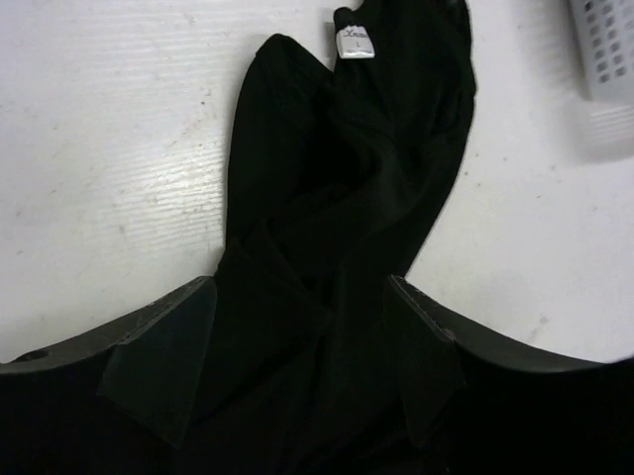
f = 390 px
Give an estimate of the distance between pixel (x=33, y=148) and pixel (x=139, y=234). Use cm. 5.8 centimetres
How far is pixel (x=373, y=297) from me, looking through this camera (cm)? 23.8 centimetres
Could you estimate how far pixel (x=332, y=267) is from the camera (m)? 0.223 metres
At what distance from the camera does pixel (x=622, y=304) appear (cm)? 36.5 centimetres
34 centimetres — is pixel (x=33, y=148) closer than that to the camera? yes
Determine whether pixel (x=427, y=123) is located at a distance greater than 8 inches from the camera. yes
